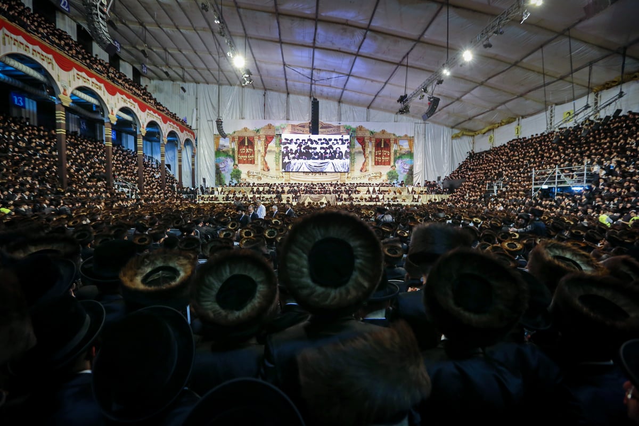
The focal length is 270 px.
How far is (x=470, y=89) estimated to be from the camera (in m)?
19.1

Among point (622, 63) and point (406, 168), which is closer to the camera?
point (622, 63)

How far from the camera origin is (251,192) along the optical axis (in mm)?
23719

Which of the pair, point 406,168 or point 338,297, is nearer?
point 338,297

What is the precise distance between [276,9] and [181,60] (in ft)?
43.4

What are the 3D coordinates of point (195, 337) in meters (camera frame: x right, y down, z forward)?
(-0.88, 0.89, 1.95)

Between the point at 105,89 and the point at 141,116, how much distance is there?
3487 millimetres

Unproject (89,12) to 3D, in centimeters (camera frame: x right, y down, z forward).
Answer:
(-802, -700, 959)

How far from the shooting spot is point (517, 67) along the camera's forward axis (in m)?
15.2

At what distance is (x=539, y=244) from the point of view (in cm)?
242

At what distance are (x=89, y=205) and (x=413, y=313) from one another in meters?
14.5

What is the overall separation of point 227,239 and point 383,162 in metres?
26.8

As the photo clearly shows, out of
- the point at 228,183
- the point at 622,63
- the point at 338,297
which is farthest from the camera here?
the point at 228,183

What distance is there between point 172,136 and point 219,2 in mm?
13610

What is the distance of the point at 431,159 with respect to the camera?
96.2 feet

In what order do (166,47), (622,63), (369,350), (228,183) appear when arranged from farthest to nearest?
1. (228,183)
2. (166,47)
3. (622,63)
4. (369,350)

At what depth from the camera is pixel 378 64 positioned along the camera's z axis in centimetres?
1812

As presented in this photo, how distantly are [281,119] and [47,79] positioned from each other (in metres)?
18.6

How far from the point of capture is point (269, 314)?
152cm

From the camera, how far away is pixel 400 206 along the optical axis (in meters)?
16.8

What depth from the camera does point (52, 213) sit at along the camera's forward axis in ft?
26.9

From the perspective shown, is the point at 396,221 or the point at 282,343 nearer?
the point at 282,343

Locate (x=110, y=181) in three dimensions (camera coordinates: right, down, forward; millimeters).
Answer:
(-12182, -1847, 16000)
